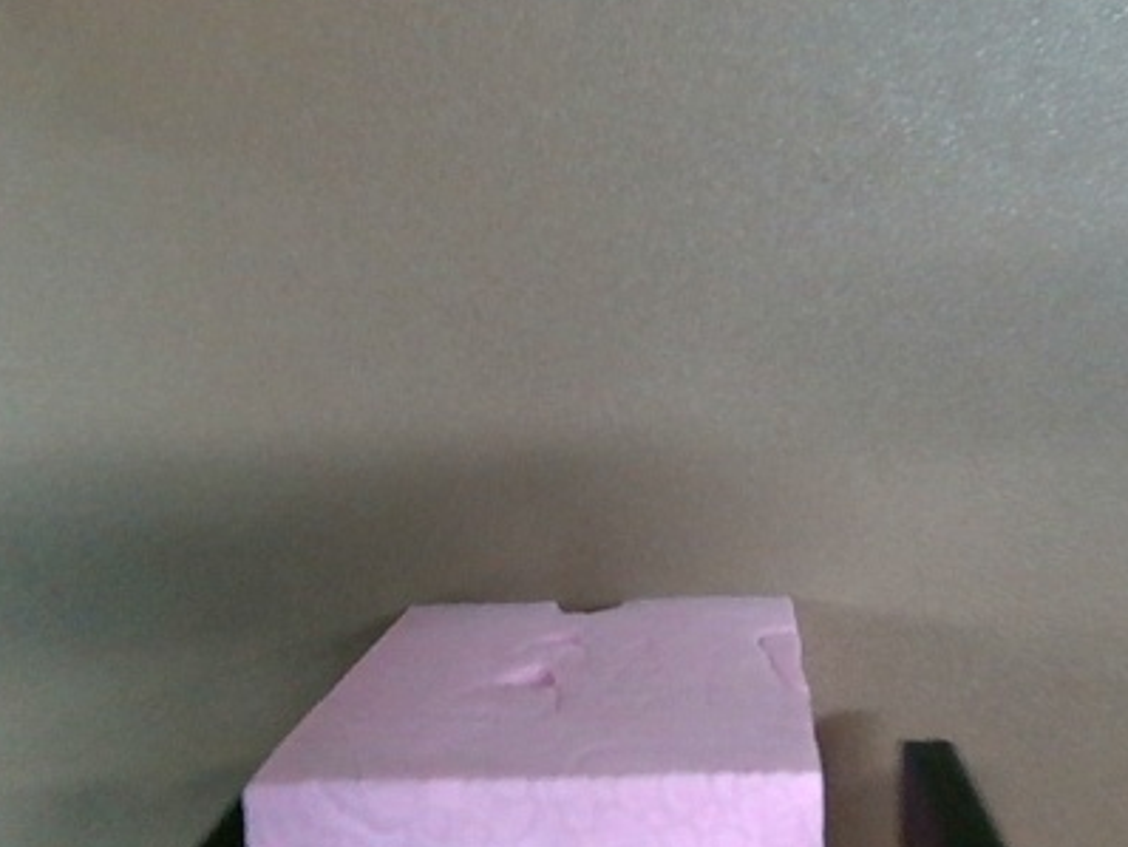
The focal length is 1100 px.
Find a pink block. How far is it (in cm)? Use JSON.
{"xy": [537, 831], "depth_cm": 11.3}
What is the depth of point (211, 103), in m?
0.167
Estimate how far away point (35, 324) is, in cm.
17.1
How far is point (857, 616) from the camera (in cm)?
17.1
